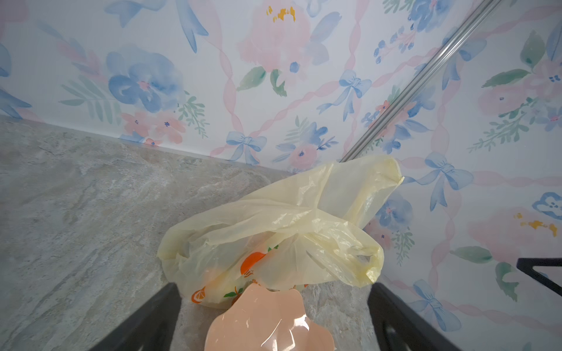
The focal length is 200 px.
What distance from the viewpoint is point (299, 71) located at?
57.5 cm

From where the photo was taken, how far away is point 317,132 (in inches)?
30.28

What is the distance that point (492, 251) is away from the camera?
558 mm

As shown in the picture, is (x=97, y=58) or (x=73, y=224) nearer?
(x=73, y=224)

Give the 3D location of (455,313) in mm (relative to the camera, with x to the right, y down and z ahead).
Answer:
(548, 386, 602)

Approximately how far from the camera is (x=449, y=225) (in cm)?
64.0

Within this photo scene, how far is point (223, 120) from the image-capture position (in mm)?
589

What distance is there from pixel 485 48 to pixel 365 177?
2.289ft

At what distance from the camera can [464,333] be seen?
1.900 ft

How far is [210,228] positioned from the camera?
13.59 inches

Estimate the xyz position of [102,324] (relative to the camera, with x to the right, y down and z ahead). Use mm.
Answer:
(-242, 189, 271)

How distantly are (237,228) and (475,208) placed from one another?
0.73 metres

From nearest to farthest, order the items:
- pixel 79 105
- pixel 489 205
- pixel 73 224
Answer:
1. pixel 73 224
2. pixel 79 105
3. pixel 489 205

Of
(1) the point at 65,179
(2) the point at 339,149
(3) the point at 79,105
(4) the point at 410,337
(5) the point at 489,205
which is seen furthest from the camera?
(2) the point at 339,149

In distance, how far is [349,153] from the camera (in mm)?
928

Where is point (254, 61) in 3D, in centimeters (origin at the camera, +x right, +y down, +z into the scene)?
(-5.9, -28.6, 51.1)

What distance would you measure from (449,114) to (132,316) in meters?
0.93

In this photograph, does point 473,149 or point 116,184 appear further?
point 473,149

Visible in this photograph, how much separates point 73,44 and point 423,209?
1020 mm

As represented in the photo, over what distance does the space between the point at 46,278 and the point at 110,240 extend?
0.08 meters

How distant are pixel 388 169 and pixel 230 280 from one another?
32.1 cm

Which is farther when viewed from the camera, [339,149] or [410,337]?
[339,149]

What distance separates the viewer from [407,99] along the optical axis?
77.1 cm
